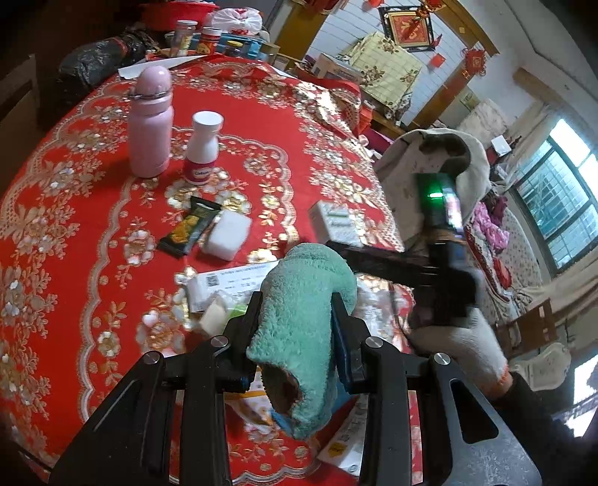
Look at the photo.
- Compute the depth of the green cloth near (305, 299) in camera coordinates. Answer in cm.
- 10.5 centimetres
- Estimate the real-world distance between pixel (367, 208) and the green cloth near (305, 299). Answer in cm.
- 41.9 centimetres
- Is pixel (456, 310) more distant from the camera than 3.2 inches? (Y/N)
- Y
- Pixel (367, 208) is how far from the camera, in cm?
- 48.1 centimetres
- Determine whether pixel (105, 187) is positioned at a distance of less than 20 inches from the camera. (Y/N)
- Y
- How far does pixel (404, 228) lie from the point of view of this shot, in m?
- 0.910 metres
